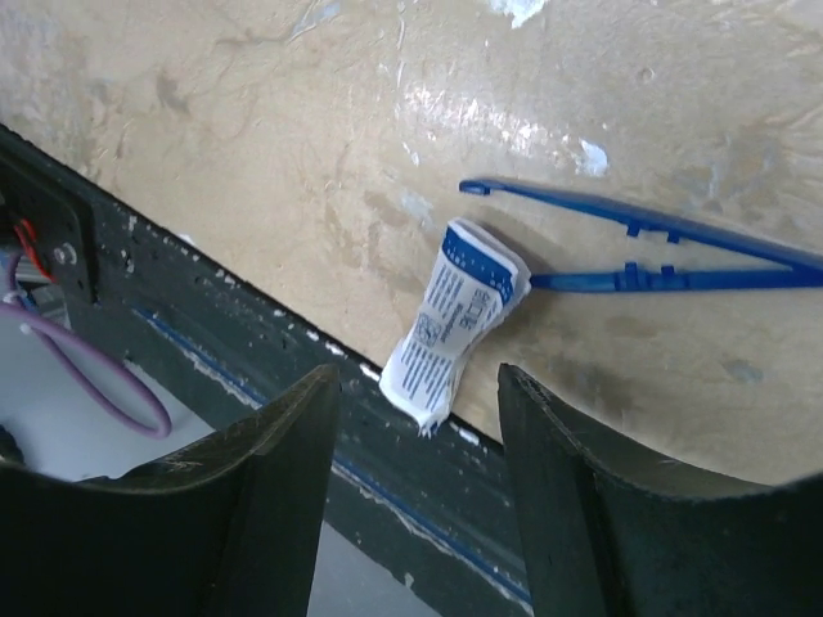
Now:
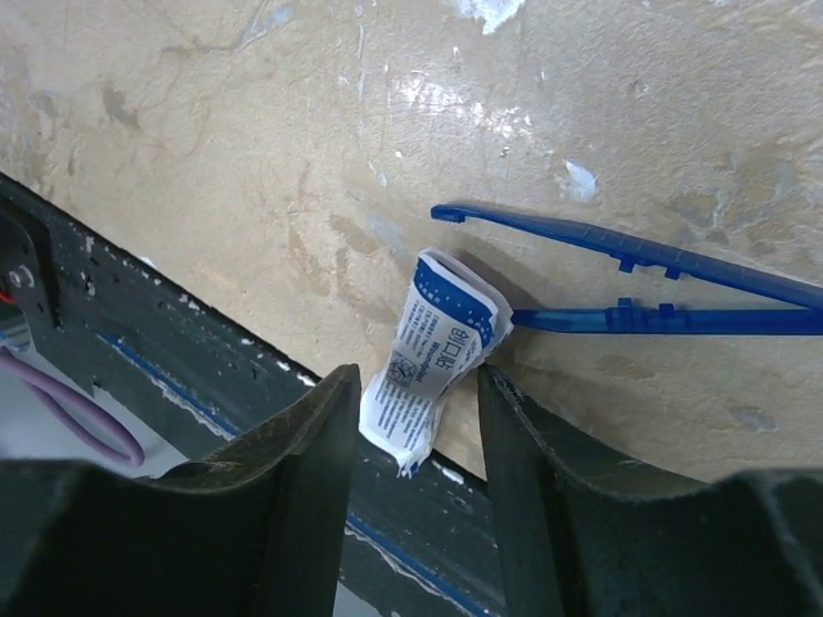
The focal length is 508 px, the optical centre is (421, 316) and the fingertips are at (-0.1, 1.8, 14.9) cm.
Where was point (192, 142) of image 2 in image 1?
[238, 125]
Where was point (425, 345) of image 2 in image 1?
[450, 307]
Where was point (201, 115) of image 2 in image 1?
[249, 100]
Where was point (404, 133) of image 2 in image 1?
[437, 116]
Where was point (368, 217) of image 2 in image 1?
[400, 193]
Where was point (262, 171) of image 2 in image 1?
[304, 152]
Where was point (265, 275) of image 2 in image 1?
[300, 250]
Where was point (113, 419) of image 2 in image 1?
[147, 388]
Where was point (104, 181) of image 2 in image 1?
[151, 164]
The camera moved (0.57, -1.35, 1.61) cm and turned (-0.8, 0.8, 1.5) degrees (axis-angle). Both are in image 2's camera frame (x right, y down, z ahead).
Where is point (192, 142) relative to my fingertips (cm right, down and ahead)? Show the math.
Match in image 1: (238, 125)
Lens distortion: small
With the camera's turn undone = (238, 125) rotated by (0.8, -0.8, -1.5) degrees = (224, 121)
Shift in x = 224 − 192 = 32 px
Pixels from centre = 224 − 421 = -197 px
Depth = (focal length × move right − pixels from centre × move ahead) / shift = (508 × 0.57 − (-197) × 1.61) / 32 = (289.56 − (-317.17)) / 32 = 606.73 / 32 = 19.0 cm
Right of the camera ≈ -8.7 cm
Down from the camera ≈ -6.6 cm
From the fingertips = (right, down, depth) − fingertips = (-8.7, -6.6, 19.0) − (-0.1, 1.8, 14.9) = (-8.6, -8.4, 4.1) cm
Would the fingertips close on that exact spot? no
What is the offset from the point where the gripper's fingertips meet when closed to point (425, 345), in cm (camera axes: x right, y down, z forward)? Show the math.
Match in image 1: (450, 307)
Lens distortion: small
With the camera's turn undone = (450, 307) rotated by (0.8, -0.8, -1.5) degrees = (443, 299)
Shift in y = 299 − 345 = -46 px
Pixels from centre = 299 − 316 = -17 px
Depth = (focal length × move down − pixels from centre × move ahead) / shift = (508 × (-1.35) − (-17) × 1.61) / (-46) = (-685.8 − (-27.37)) / (-46) = -658.43 / (-46) = 14.3 cm
Right of the camera = (x − centre x) × depth / focal length = (425 − 421) × 14.3 / 508 = 0.1 cm
Down from the camera = (y − centre y) × depth / focal length = (345 − 316) × 14.3 / 508 = 0.8 cm
From the fingertips = (right, down, depth) − fingertips = (0.1, 0.8, 14.3) − (-0.1, 1.8, 14.9) = (0.2, -1.0, -0.6) cm
Would the fingertips close on that exact spot? maybe
